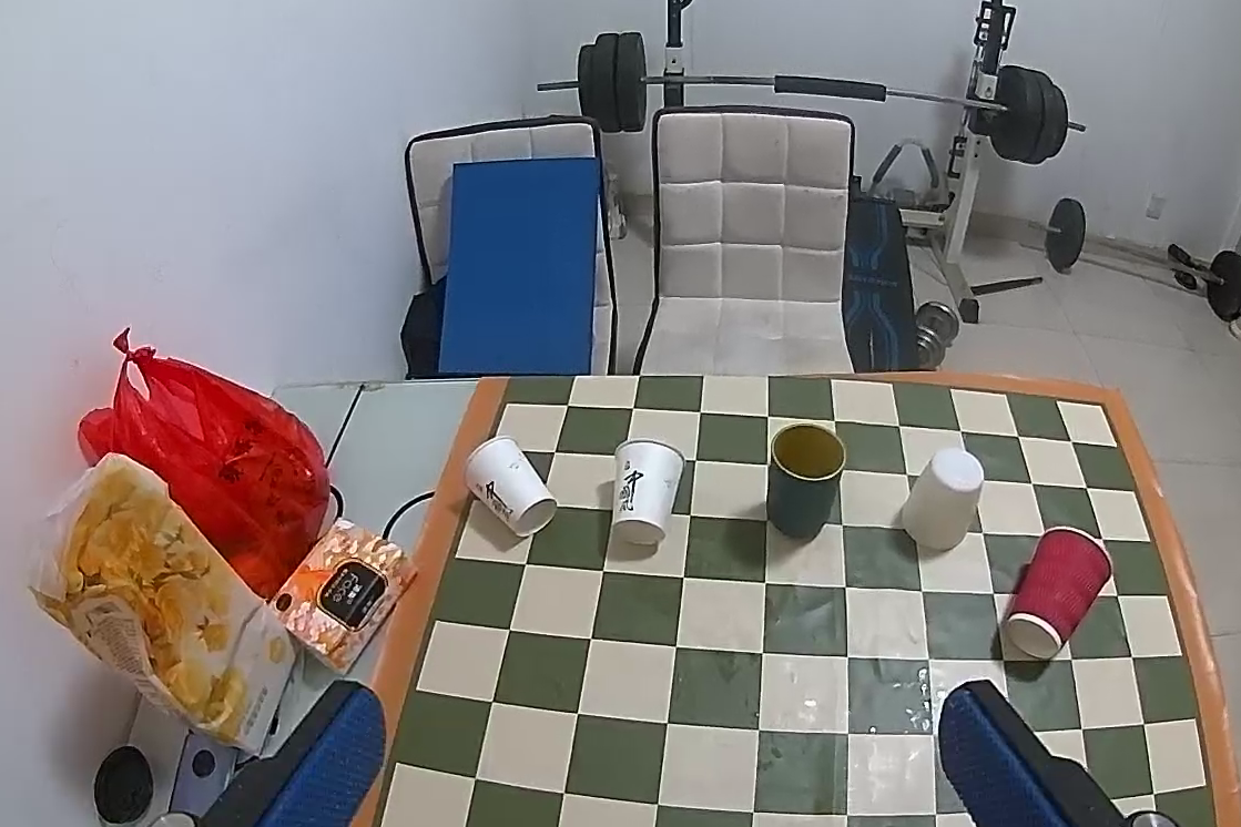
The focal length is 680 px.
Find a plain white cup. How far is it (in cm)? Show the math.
Pixel: (501, 477)
Edge pixels: (479, 446), (537, 530)
Size in pixels = sqrt((537 - 479)**2 + (530 - 446)**2) = 102 px
Physical size ~ 10.6 cm
Distance = focal length * physical size / size in pixels = 680 * 10.6 / 102 = 70.7 cm
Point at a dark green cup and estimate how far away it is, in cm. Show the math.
Pixel: (804, 451)
Edge pixels: (793, 537), (813, 425)
Size in pixels = sqrt((813 - 793)**2 + (537 - 425)**2) = 114 px
Physical size ~ 11.4 cm
Distance = focal length * physical size / size in pixels = 680 * 11.4 / 114 = 68.0 cm
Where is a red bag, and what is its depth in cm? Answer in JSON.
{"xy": [243, 467], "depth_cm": 60.3}
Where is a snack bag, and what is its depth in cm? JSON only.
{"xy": [126, 572], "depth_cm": 40.1}
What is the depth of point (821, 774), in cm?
53.4
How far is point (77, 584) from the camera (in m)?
0.359
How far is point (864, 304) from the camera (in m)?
1.837
